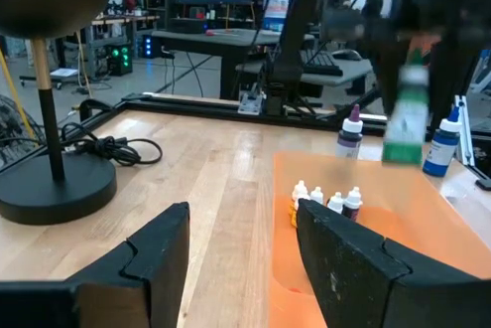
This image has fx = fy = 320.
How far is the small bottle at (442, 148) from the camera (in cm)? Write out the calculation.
Real span ≈ 12.6 cm
Edge pixels: (433, 175), (457, 107)
Apparent span = sqrt((457 - 433)^2 + (175 - 107)^2) = 72 px
Depth = focal length * real span / apparent span = 320 * 12.6 / 72 = 56.0 cm
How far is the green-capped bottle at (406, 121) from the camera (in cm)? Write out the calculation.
Real span ≈ 10.7 cm
Edge pixels: (401, 162), (416, 49)
Apparent span = sqrt((416 - 401)^2 + (162 - 49)^2) = 114 px
Depth = focal length * real span / apparent span = 320 * 10.7 / 114 = 30.0 cm
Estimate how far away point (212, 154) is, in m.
0.59
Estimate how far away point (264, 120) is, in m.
0.76
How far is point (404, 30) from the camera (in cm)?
28.5
